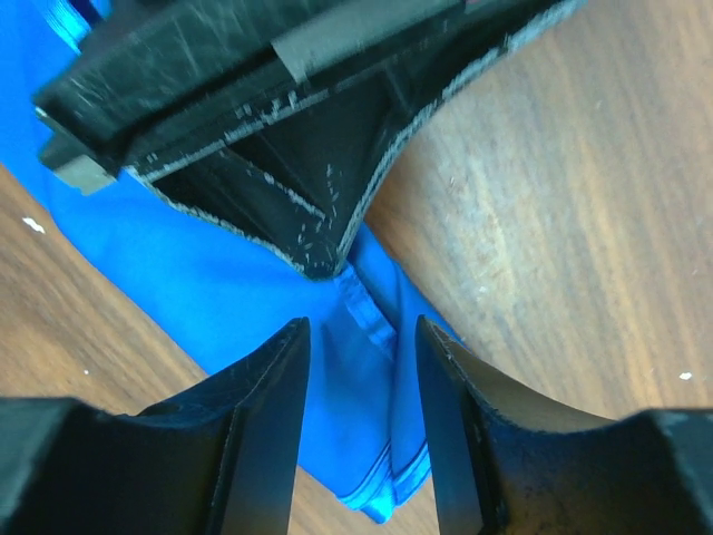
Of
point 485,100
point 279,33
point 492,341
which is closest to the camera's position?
point 279,33

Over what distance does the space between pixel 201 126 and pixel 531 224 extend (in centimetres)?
12.9

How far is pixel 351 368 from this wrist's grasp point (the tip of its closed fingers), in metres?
0.028

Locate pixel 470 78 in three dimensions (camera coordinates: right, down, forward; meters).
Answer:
(0.021, -0.038, 0.085)

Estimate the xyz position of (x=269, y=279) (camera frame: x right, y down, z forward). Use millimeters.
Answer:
(-37, 2, 168)

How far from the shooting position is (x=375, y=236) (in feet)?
0.570

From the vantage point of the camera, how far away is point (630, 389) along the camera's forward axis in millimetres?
192

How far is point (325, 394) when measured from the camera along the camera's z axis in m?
0.168

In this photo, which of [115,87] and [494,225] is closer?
[115,87]

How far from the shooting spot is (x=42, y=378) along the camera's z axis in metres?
0.196

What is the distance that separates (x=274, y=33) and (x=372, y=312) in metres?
0.117

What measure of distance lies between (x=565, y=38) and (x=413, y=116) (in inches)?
3.75

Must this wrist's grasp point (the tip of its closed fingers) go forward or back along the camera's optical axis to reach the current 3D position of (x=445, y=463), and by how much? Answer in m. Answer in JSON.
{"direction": "back", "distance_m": 0.053}

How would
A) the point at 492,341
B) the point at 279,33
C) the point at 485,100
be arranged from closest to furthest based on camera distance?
the point at 279,33 → the point at 485,100 → the point at 492,341

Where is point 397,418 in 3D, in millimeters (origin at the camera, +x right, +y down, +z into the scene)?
(12, 55, 169)

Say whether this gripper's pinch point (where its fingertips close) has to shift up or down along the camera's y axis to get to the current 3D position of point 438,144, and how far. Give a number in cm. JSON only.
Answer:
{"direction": "up", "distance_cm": 6.6}

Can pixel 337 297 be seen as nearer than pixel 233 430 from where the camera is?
No

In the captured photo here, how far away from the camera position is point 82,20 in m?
0.136

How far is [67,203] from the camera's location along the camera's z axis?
0.156 metres

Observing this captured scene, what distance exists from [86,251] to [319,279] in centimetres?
8.8

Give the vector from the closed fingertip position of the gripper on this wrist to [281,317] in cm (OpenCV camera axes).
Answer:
(-3.1, -0.1, 2.1)

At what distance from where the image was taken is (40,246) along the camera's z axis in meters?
0.178

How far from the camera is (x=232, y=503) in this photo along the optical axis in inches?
2.60

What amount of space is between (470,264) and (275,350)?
0.095m

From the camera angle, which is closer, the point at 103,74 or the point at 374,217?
the point at 103,74

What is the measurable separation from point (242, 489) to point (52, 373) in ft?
0.574

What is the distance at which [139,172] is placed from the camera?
9.6 centimetres
